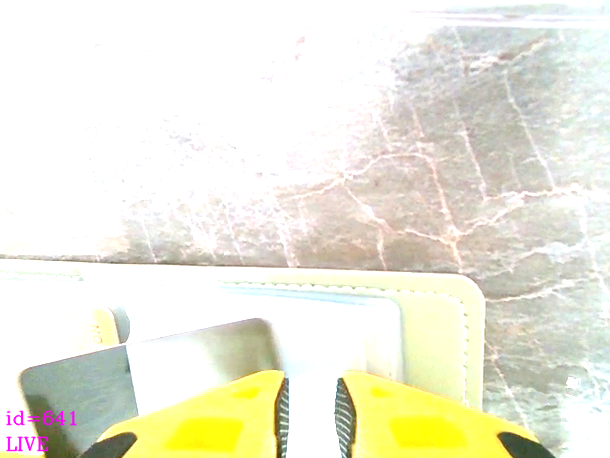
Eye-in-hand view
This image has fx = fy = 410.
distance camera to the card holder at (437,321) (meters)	0.084
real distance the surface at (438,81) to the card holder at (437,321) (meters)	0.047
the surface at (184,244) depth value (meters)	0.101
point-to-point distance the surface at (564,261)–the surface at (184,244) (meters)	0.082
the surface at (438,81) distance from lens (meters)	0.071
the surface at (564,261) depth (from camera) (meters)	0.073
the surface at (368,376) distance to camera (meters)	0.083
